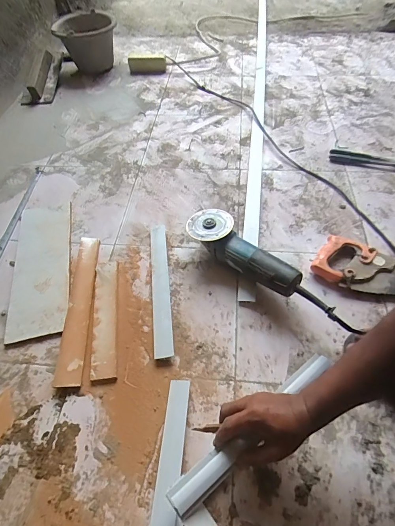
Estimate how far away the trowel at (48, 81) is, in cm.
126.9
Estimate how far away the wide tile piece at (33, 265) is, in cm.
72.9
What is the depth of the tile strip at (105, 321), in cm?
64.6
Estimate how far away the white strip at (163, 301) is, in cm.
68.6
